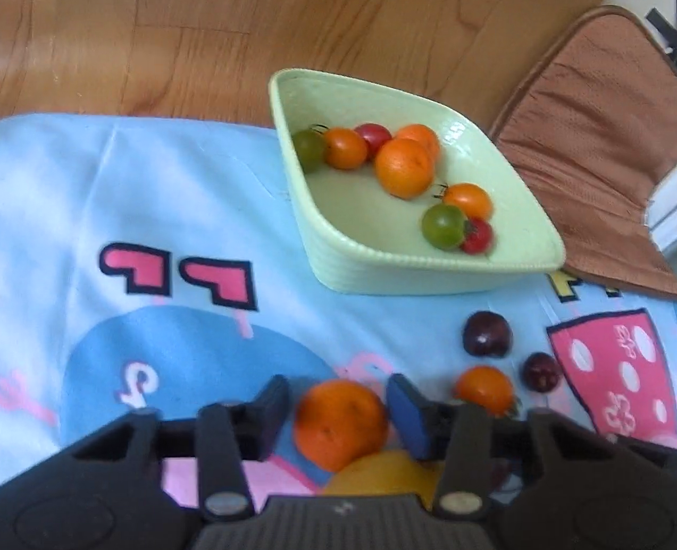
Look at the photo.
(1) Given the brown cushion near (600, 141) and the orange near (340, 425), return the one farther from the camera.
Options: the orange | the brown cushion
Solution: the brown cushion
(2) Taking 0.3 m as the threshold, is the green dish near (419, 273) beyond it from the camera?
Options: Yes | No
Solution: No
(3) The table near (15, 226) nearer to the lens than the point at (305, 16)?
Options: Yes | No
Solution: Yes
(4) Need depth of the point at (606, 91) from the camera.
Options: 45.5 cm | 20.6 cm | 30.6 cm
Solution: 30.6 cm
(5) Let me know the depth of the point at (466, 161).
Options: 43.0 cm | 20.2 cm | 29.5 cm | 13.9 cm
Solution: 29.5 cm
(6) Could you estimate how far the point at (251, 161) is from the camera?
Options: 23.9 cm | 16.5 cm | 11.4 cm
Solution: 23.9 cm
